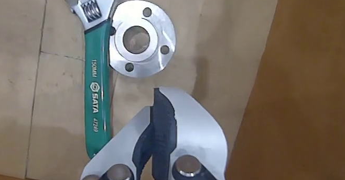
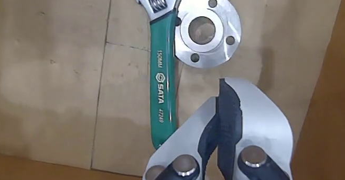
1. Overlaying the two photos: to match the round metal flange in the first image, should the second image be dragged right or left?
left
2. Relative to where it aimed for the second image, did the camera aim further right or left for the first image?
right
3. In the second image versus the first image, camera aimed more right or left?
left
